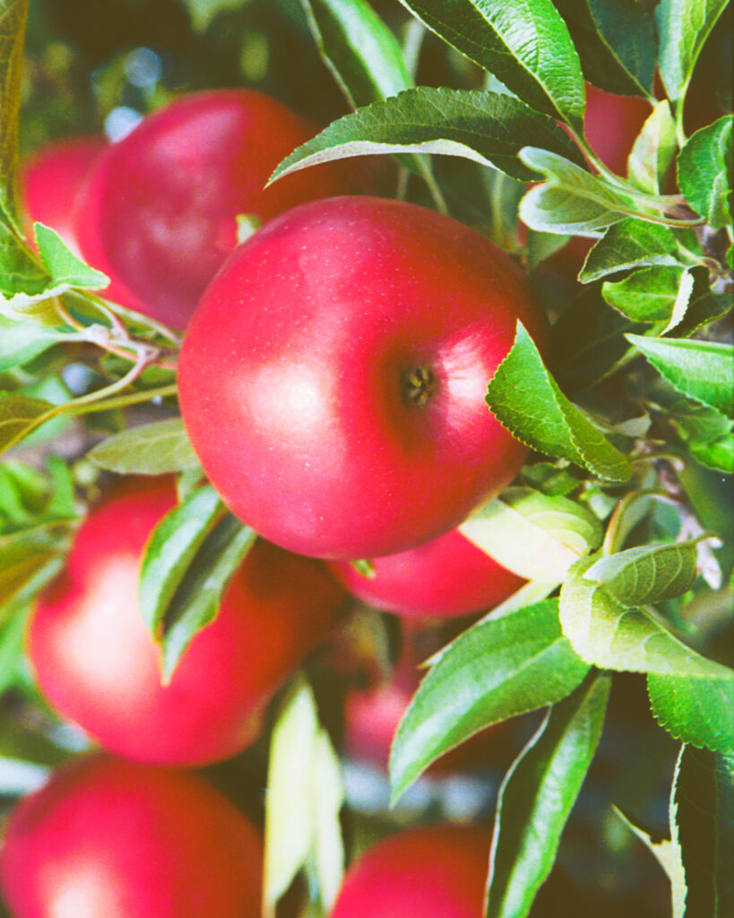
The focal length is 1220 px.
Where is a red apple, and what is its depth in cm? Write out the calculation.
Position in the image: (355, 376)
Edge pixels: (283, 544), (424, 208)
Span in the image = √((424 − 283)² + (544 − 208)²) = 364 px
True span ≈ 7.8 cm
Depth = focal length × true span / span in the image = 1220 × 7.8 / 364 = 26.1 cm
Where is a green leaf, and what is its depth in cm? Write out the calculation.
Position in the image: (437, 130)
Edge pixels: (278, 166), (558, 127)
Span in the image = √((558 − 278)² + (166 − 127)²) = 283 px
True span ≈ 5.8 cm
Depth = focal length × true span / span in the image = 1220 × 5.8 / 283 = 25.0 cm
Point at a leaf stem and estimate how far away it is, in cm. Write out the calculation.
Position in the image: (623, 509)
Edge pixels: (602, 553), (654, 488)
Span in the image = √((654 − 602)² + (553 − 488)²) = 83 px
True span ≈ 1.9 cm
Depth = focal length × true span / span in the image = 1220 × 1.9 / 83 = 27.9 cm
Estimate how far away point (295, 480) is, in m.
0.259
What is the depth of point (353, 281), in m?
0.255
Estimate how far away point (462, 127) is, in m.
0.251
